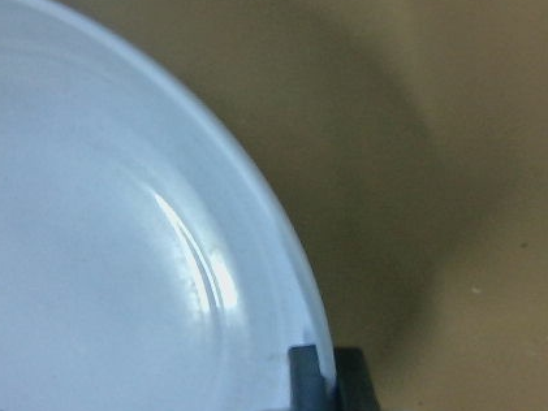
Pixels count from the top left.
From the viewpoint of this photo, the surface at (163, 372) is 17.4cm away.
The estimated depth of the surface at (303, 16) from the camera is 16.4cm.
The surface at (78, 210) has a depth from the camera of 16.3cm.
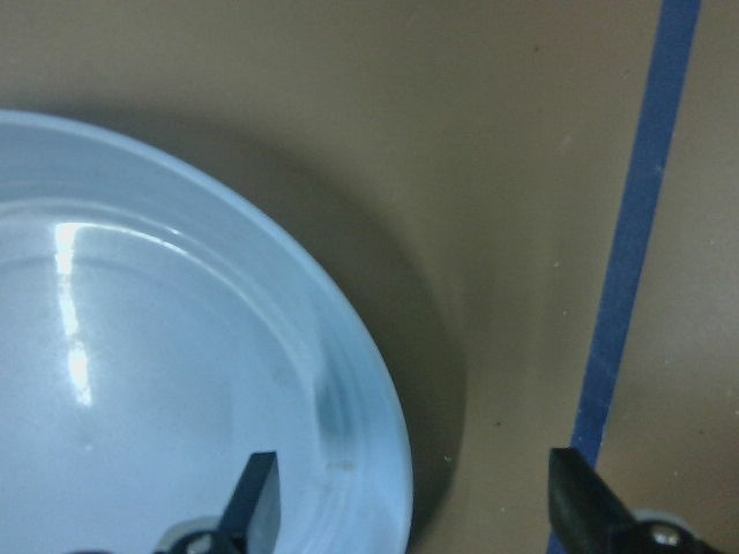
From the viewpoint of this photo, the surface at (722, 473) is 17.2cm away.
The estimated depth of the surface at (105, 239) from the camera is 14.7cm.
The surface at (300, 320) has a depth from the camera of 14.8cm.
